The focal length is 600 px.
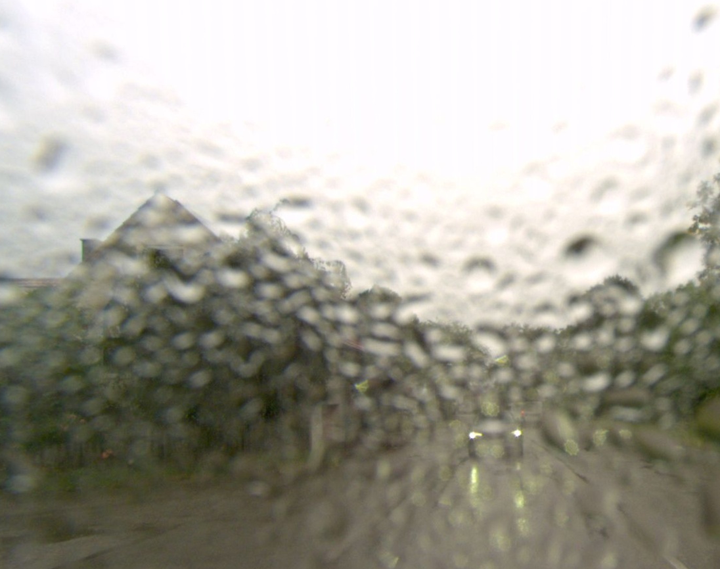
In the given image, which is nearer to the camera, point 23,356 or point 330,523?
point 330,523

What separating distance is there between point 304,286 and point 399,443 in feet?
31.1

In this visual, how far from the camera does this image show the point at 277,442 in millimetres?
19651

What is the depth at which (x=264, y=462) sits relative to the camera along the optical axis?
54.2 feet

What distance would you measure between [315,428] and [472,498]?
10096 mm

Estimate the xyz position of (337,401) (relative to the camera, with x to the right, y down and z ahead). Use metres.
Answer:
(-0.72, 4.36, 22.76)

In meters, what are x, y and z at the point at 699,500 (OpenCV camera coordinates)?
(5.44, 3.37, 8.28)

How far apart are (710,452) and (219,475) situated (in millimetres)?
13914

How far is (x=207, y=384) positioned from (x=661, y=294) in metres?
24.5

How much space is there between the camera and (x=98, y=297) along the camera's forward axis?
21622mm

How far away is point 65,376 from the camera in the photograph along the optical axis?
16960 millimetres

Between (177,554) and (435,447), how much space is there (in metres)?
16.8

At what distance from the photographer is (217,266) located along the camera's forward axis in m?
17.3

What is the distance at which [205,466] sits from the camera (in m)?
16.5

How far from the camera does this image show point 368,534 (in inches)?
302

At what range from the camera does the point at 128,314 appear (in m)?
17.5

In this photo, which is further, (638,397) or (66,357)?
(638,397)

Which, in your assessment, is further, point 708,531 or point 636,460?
point 636,460

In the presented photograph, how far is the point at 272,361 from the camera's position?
16.0m

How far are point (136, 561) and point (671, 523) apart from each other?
669cm

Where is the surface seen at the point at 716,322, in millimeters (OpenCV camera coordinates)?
(14844, 1316, 22682)

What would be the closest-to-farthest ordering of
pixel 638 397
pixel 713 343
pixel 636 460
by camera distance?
pixel 636 460 < pixel 713 343 < pixel 638 397

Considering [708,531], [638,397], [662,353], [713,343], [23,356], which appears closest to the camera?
[708,531]
